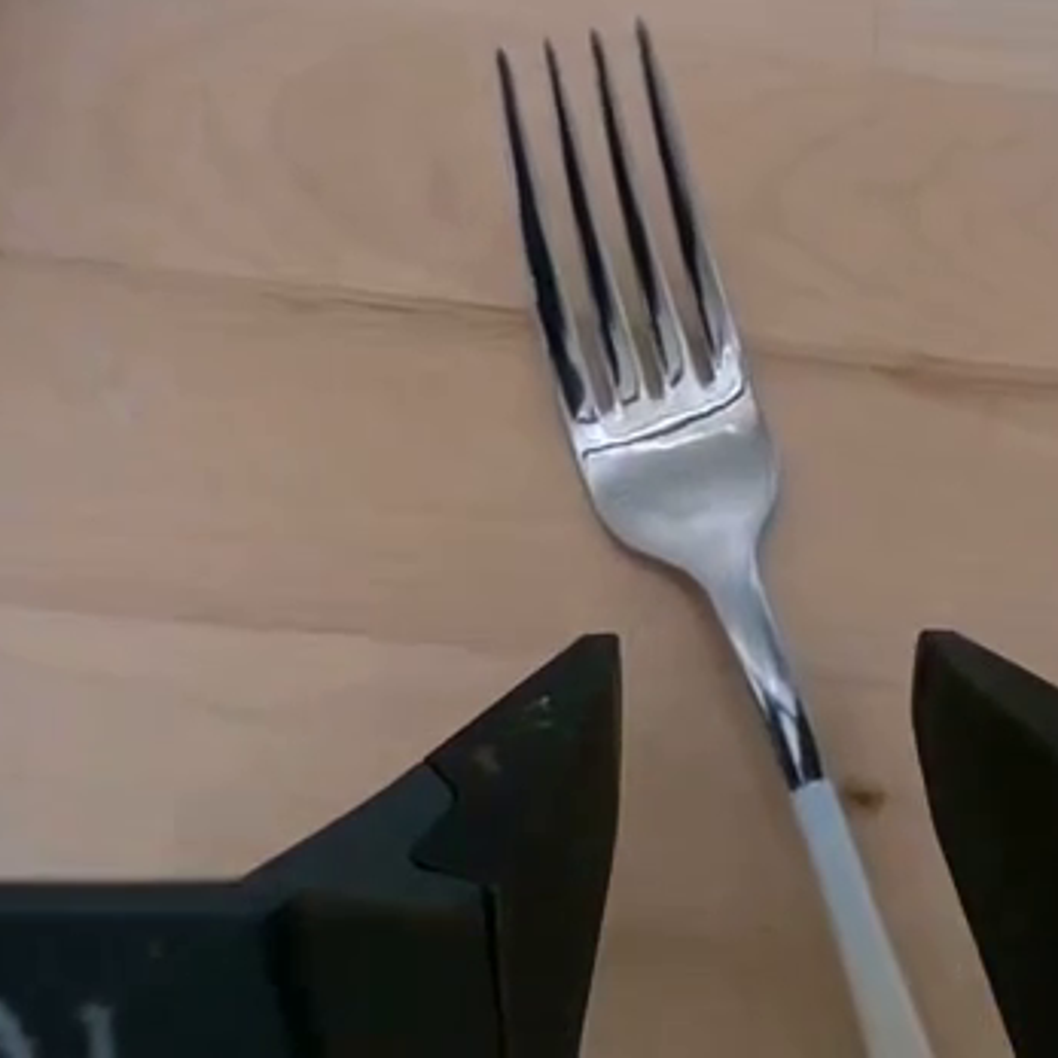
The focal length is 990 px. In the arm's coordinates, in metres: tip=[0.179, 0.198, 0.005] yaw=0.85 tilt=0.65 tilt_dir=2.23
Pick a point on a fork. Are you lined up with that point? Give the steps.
Fork: pixel (663, 419)
Going straight down, the gripper lands at: (725, 710)
Gap right in the picture ~ -0.009 m
Gap up in the picture ~ 0.039 m
Picture right, in the arm's axes = (cos(yaw), sin(yaw)) = (cos(0.85), sin(0.85)) = (0.660, 0.751)
Picture up, in the arm's axes = (-sin(yaw), cos(yaw)) = (-0.751, 0.660)
Move = gap right * picture right + gap up * picture up = -0.009 * (0.660, 0.751) + 0.039 * (-0.751, 0.660) = (-0.035, 0.019) m
Target = tip + move = (0.179, 0.198) + (-0.035, 0.019) = (0.144, 0.217) m
Length of the move = sqrt((-0.035)**2 + 0.019**2) = 0.040 m
Lined up (within 0.02 m)? 0.040 >= 0.02, so no
